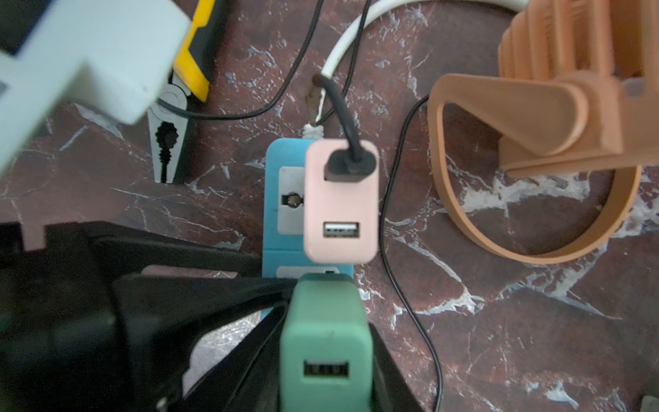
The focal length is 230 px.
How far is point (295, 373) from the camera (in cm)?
6.4
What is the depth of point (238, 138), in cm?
15.2
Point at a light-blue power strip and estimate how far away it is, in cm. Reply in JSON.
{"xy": [287, 262], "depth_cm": 12.3}
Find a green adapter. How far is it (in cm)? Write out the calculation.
Pixel: (326, 345)
Endpoints: (280, 342), (372, 342)
Apparent size = 372 − 280 = 92 px
Real size ≈ 2.6 cm
Distance from the camera = focal length × real size / apparent size = 230 × 2.6 / 92 = 6.5 cm
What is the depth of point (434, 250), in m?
0.158
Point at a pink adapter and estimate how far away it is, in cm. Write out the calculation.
Pixel: (339, 203)
Endpoints: (303, 200), (378, 202)
Apparent size = √((378 − 303)² + (202 − 200)²) = 75 px
Real size ≈ 2.6 cm
Distance from the camera = focal length × real size / apparent size = 230 × 2.6 / 75 = 8.0 cm
